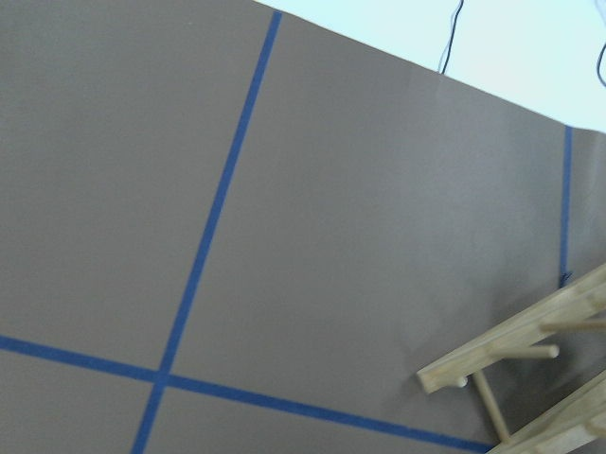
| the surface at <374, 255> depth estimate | 45.6 centimeters |
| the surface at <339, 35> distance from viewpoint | 51.6 centimeters |
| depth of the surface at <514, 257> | 50.2 centimeters |
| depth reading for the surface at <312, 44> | 50.0 centimeters |
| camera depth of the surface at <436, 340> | 45.0 centimeters |
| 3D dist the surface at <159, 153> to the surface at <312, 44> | 21.7 centimeters |
